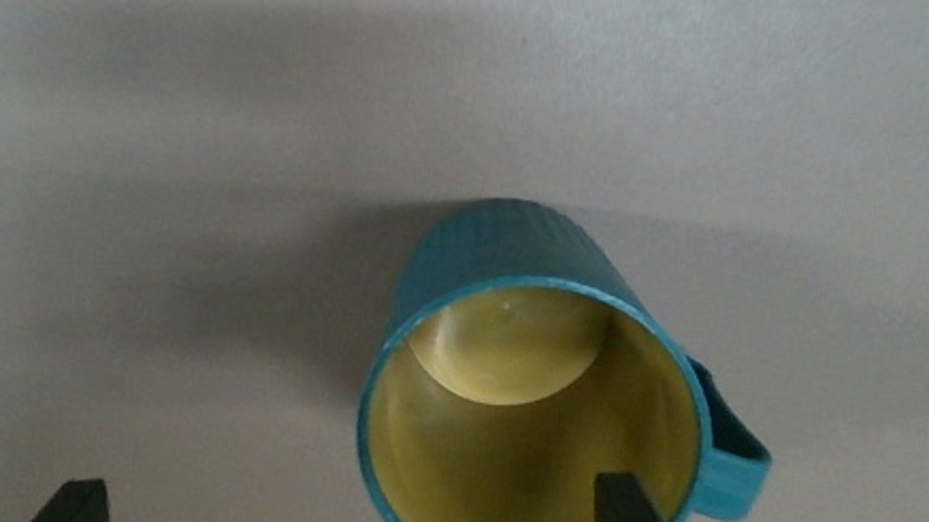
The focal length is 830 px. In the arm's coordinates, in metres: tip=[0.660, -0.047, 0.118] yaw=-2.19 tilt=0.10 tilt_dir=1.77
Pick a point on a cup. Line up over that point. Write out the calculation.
Cup: at (520, 408)
Going straight down, the gripper lands at: (369, 426)
Error right in the picture ≈ 0.042 m
Error up in the picture ≈ -0.039 m (measured in the arm's xy plane; from this camera angle, the point appears above the landing spot)
Picture right, in the arm's axes = (cos(yaw), sin(yaw)) = (cos(-2.19), sin(-2.19)) = (-0.580, -0.814)
Picture up, in the arm's axes = (-sin(yaw), cos(yaw)) = (0.814, -0.580)
Move = error right × picture right + error up × picture up = 0.042 × (-0.580, -0.814) + (-0.039) × (0.814, -0.580) = (-0.056, -0.012) m
New position = tip + move = (0.660, -0.047) + (-0.056, -0.012) = (0.604, -0.059) m
Length of the move = √((-0.056)² + (-0.012)²) = 0.057 m
Lined up already (within 0.02 m)? 0.057 ≥ 0.02, so no
